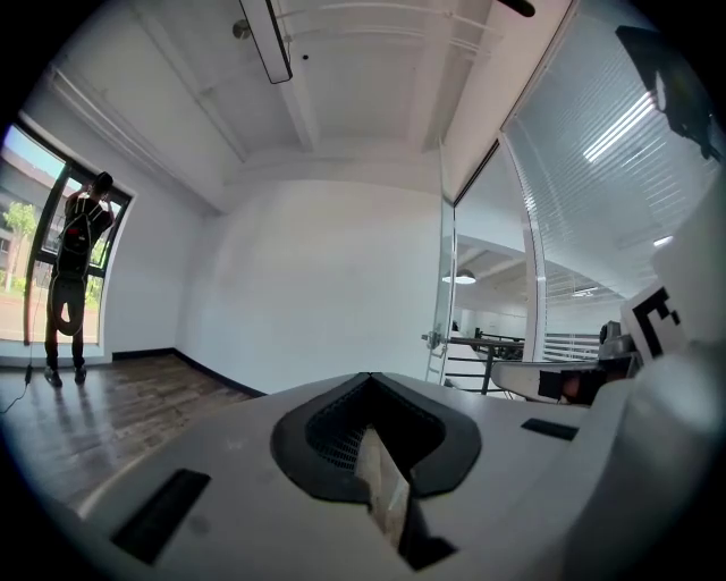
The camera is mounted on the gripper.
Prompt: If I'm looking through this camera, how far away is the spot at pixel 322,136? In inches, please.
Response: Approx. 76.0 inches.

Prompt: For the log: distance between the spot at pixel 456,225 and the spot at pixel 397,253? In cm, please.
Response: Approx. 80.0 centimeters.

